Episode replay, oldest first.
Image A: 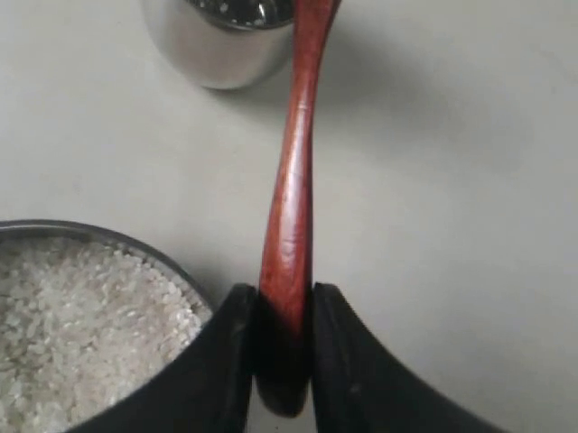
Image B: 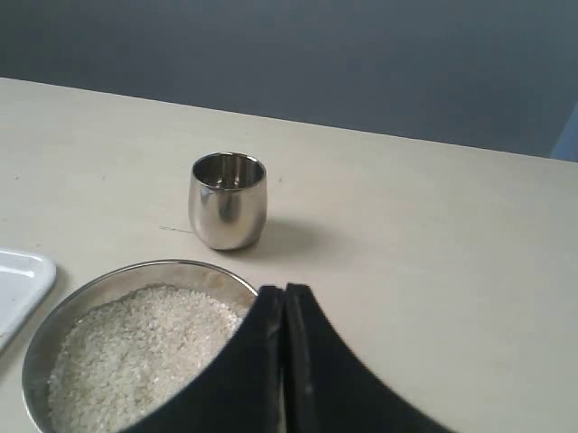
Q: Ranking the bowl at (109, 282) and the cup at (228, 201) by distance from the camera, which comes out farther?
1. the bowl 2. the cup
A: 2
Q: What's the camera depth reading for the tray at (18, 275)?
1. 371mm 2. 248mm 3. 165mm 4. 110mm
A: 1
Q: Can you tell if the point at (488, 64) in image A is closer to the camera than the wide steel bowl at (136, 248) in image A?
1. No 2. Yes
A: 1
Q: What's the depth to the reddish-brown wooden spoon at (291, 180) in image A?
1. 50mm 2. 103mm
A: 2
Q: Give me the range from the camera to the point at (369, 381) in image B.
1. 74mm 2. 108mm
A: 1
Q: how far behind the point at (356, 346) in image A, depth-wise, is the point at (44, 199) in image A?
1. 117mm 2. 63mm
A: 1
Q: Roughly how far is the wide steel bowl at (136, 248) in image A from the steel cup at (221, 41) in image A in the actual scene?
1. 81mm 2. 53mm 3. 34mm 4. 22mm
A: 1
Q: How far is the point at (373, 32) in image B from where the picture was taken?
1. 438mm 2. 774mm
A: 2
